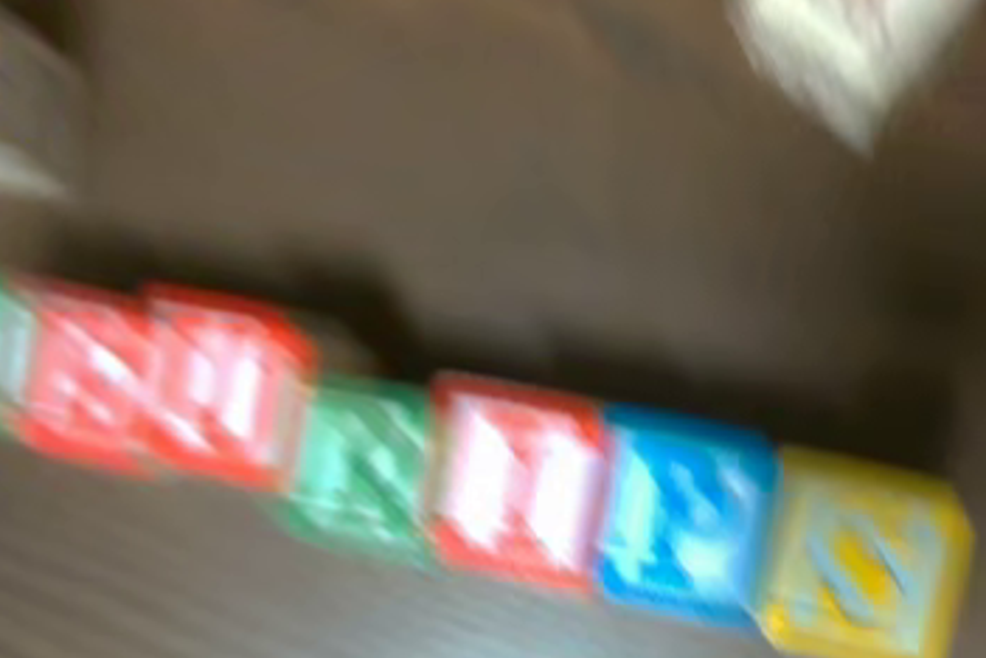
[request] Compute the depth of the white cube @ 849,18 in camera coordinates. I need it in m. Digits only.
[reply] 0.148
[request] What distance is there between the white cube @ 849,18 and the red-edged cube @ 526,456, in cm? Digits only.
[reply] 9.0
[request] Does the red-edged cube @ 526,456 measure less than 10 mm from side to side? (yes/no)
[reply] no
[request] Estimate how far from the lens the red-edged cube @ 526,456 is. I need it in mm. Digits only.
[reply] 159
